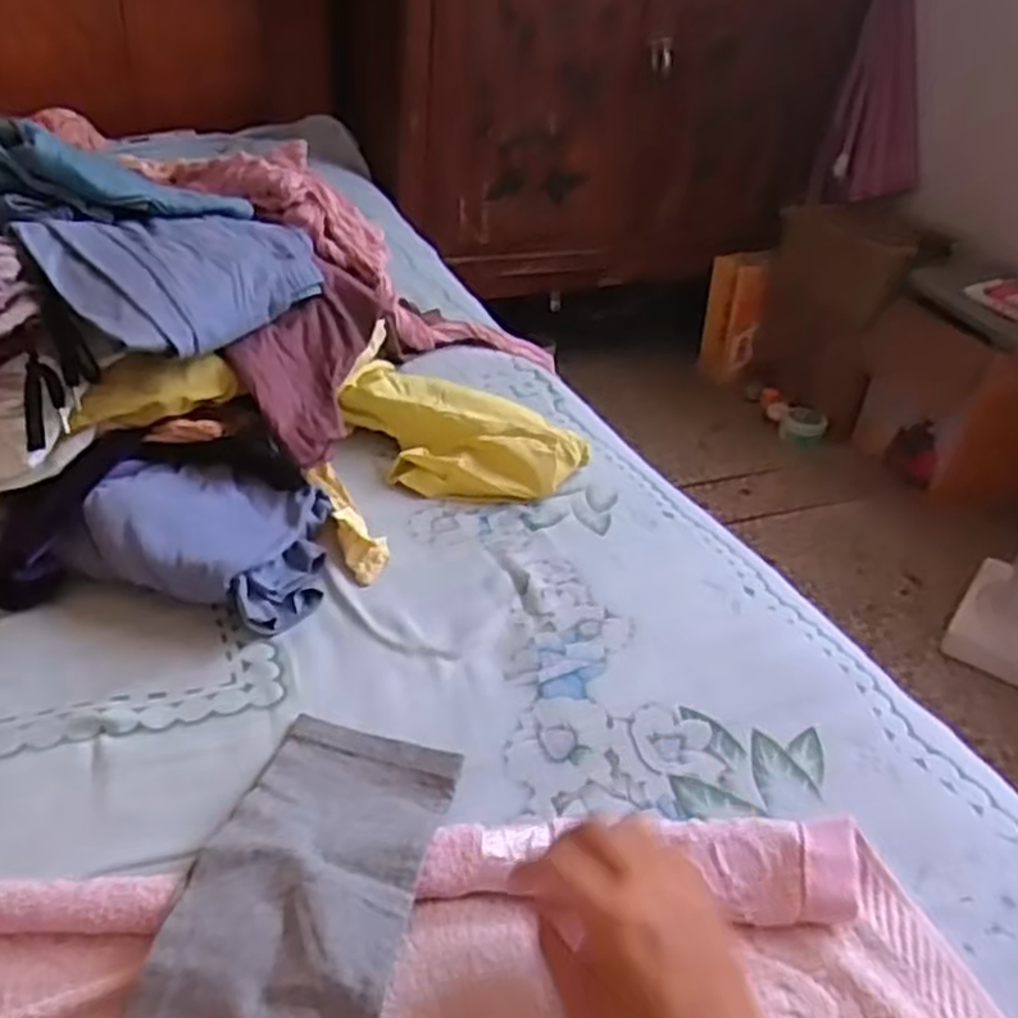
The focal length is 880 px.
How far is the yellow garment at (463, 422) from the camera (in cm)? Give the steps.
Edges: (341, 393), (584, 466)
True span ≈ 24.8 cm
Span in pixels = √((584 - 341)² + (466 - 393)²) = 254 px
Distance = focal length × true span / span in pixels = 880 × 24.8 / 254 = 85.9 cm
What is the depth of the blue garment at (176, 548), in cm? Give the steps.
Edges: (86, 497), (323, 578)
True span ≈ 19.9 cm
Span in pixels = √((323 - 86)² + (578 - 497)²) = 250 px
Distance = focal length × true span / span in pixels = 880 × 19.9 / 250 = 70.0 cm
